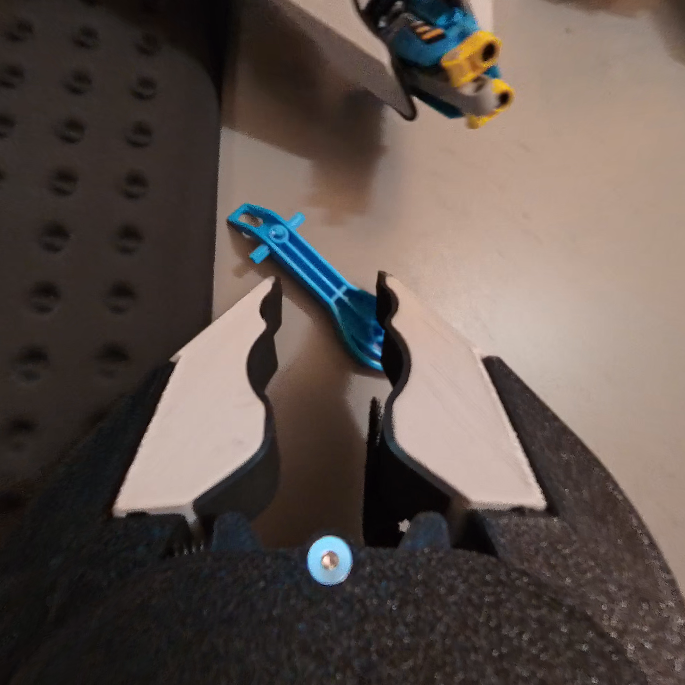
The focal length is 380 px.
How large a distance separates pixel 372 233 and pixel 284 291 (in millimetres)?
48

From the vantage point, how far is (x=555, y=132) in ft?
0.638

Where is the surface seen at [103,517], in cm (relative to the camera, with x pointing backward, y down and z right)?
(-6.2, 2.8, -3.8)

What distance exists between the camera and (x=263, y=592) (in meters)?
0.050

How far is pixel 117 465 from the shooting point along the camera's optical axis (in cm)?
6.9

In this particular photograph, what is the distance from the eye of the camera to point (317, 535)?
0.143m

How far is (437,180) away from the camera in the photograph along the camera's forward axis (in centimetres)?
17.8

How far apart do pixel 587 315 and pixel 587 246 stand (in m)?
0.035

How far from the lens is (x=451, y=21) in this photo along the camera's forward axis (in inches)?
4.58

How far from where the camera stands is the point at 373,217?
6.65 inches

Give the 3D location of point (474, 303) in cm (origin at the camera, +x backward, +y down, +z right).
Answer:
(-17.0, -1.8, 5.9)

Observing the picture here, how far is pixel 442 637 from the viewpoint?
47mm

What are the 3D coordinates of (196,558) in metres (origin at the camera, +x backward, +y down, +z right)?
(-0.054, 0.029, -0.020)

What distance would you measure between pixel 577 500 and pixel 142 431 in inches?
3.13

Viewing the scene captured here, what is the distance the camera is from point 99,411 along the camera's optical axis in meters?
0.119

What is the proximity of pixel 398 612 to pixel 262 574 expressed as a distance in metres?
0.018

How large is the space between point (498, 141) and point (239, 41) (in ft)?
0.449

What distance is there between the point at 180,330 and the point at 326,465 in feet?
0.242
